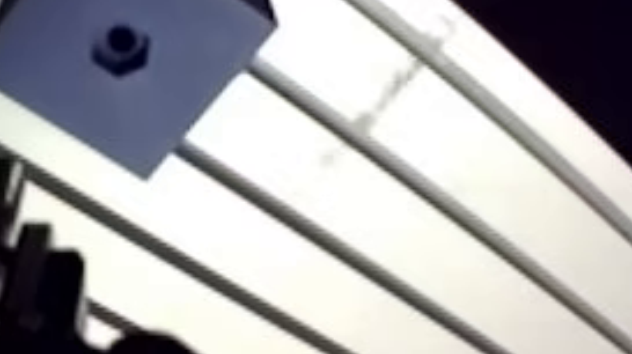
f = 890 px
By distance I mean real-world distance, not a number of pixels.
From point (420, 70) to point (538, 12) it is 32.7 in.
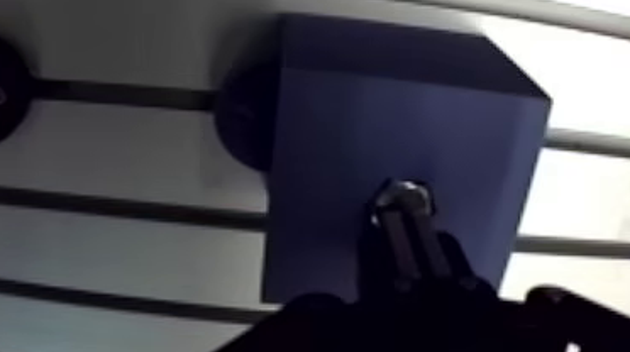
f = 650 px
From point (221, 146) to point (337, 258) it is 3.3 in.
